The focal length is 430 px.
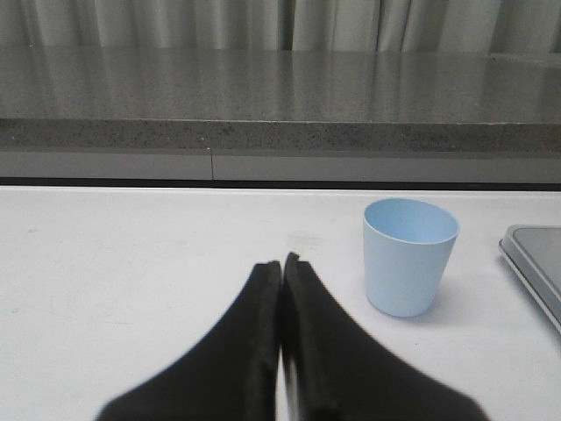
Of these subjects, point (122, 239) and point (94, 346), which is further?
point (122, 239)

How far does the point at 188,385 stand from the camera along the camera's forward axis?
63 millimetres

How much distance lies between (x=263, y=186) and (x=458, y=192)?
265 millimetres

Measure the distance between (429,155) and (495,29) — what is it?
0.749 metres

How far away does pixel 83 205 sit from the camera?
541 mm

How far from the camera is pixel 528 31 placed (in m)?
1.154

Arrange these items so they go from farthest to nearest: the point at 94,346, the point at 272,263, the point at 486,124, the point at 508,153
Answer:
the point at 508,153
the point at 486,124
the point at 94,346
the point at 272,263

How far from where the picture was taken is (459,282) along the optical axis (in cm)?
41.2

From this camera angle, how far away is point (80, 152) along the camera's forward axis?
22.40 inches

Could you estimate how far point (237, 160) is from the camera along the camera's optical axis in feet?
1.914

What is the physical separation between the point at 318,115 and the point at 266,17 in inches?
25.02

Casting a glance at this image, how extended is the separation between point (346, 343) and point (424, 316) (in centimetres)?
32.5

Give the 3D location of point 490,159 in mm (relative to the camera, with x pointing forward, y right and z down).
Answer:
(578, 279, -43)

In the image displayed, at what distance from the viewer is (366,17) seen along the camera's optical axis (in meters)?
1.087

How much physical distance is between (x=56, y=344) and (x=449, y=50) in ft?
3.824

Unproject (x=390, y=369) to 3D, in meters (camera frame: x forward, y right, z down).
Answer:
(0.068, 0.017, 0.028)

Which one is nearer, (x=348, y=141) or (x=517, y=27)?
(x=348, y=141)

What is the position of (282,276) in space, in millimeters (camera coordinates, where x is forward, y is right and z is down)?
(123, 0, 24)

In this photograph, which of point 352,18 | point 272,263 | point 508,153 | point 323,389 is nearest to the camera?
point 323,389

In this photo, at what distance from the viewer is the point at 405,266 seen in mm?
335

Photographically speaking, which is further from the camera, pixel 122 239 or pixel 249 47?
pixel 249 47

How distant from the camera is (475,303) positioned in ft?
1.264

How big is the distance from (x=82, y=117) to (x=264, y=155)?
0.235m
